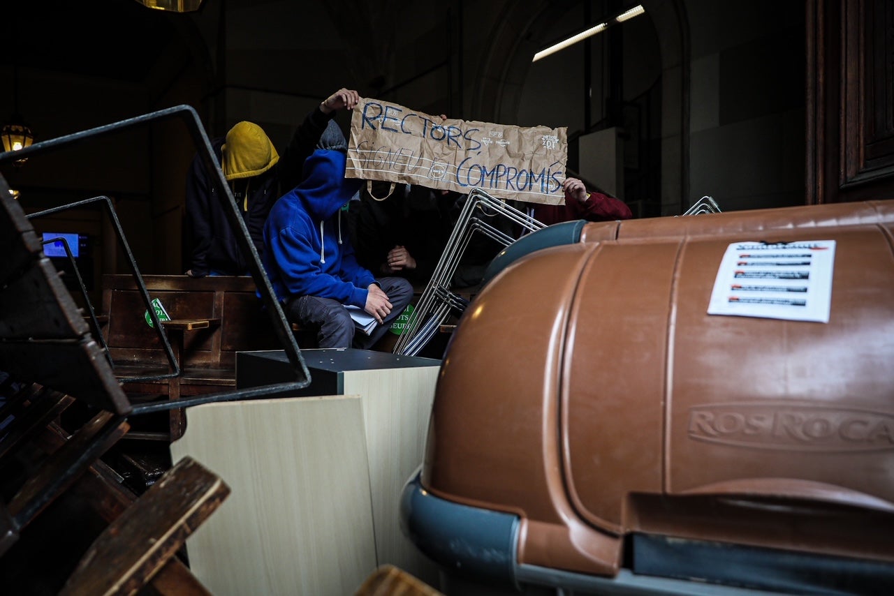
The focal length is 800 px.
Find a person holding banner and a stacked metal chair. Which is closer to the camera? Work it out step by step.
Person holding banner: at (325, 257), depth ≈ 417.6 cm
Stacked metal chair: at (448, 265), depth ≈ 368.0 cm
Compare the depths: 368.0 < 417.6
Answer: stacked metal chair
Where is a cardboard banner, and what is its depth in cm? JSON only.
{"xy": [456, 153], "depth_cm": 405.5}
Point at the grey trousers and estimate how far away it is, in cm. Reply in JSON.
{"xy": [341, 320], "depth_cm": 397.2}
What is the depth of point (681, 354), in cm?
182.3
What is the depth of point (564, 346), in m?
1.894
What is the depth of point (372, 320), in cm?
415.7
